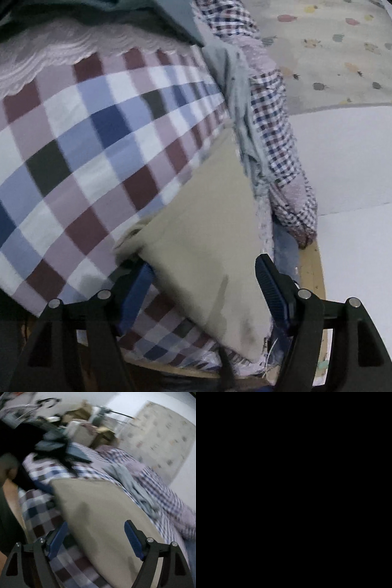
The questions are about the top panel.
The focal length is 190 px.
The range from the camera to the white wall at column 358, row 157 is 1131 mm.
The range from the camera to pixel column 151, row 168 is 131 mm.
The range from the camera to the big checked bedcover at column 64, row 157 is 86 mm.
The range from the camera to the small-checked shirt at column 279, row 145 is 894 mm.
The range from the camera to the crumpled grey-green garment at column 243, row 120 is 485 mm.
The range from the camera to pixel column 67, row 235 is 92 mm.
